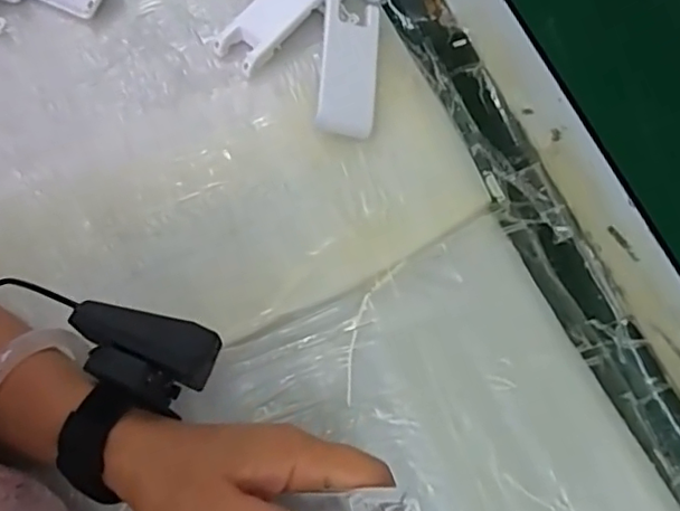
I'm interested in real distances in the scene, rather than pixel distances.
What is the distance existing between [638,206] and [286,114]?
0.798 feet

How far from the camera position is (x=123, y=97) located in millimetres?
436

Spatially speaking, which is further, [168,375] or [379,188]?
[379,188]

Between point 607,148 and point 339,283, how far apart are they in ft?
0.699

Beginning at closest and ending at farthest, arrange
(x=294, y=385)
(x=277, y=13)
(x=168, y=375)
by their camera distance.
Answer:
(x=168, y=375), (x=294, y=385), (x=277, y=13)

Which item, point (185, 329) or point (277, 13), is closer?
point (185, 329)

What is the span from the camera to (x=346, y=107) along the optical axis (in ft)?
1.379

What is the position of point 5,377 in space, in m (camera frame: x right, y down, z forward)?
(-0.166, 0.060, 0.309)

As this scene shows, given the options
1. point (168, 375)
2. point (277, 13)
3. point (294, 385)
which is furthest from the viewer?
point (277, 13)

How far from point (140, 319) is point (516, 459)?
23.0 centimetres

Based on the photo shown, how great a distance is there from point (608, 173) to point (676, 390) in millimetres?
146

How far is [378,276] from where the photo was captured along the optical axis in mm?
405

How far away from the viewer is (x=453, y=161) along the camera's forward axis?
1.409 ft

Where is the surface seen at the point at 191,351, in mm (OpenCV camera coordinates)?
(-73, 46, 309)

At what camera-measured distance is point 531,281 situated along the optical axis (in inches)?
16.15

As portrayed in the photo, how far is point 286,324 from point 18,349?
151 mm

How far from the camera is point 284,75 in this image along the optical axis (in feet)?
1.435

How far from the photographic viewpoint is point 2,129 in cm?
42.7

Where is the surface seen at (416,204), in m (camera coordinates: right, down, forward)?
(0.049, -0.034, 0.415)

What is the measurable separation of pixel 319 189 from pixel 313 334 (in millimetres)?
96

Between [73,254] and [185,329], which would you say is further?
[73,254]

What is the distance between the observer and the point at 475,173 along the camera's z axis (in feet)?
1.409

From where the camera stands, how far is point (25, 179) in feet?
1.350
